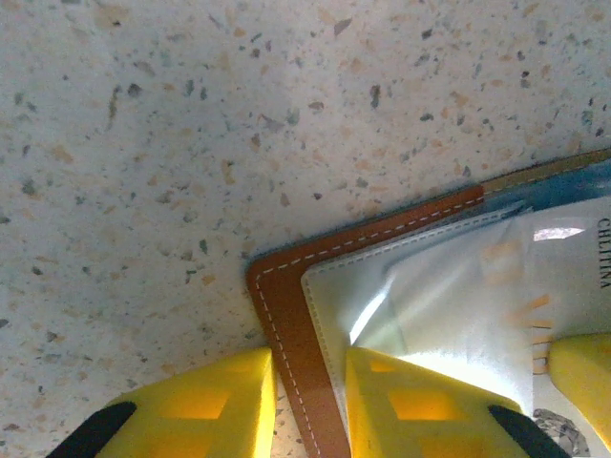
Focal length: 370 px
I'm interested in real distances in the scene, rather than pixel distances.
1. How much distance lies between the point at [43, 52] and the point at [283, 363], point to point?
~7.7 cm
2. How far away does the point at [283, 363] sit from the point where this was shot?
~8.9 cm
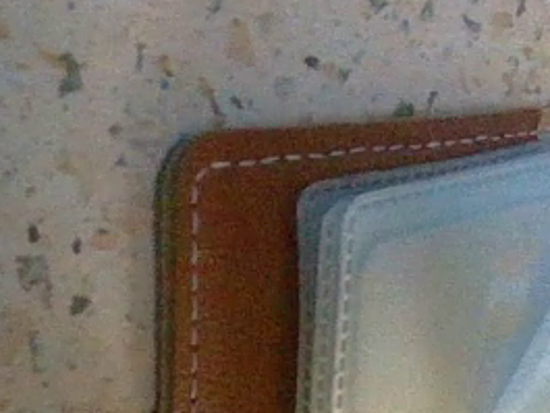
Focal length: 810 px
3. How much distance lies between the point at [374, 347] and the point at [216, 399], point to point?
~1.9 cm
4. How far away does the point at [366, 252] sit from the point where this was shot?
~8.8 cm
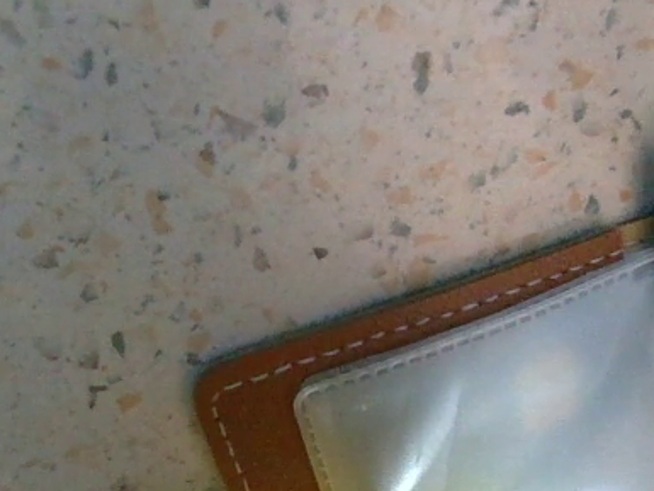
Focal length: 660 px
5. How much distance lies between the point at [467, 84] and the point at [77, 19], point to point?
~4.2 cm
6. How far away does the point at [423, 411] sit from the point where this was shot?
~8.4 cm
